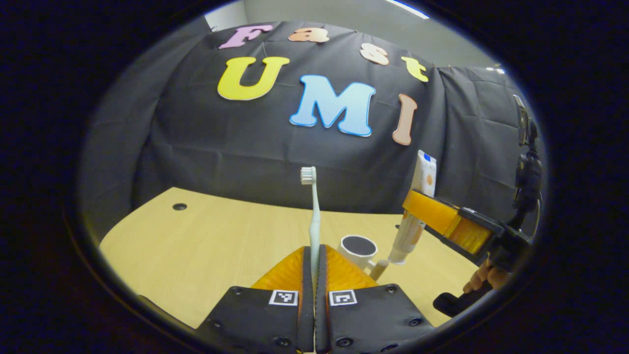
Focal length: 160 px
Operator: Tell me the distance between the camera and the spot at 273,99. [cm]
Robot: 62.1 centimeters
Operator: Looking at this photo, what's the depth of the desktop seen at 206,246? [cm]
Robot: 32.8 centimeters
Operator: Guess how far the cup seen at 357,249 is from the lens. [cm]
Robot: 30.0 centimeters
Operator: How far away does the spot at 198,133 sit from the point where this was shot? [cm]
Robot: 57.3 centimeters
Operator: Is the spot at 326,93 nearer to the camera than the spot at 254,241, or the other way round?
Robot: The spot at 254,241
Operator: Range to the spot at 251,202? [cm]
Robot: 68.6 centimeters
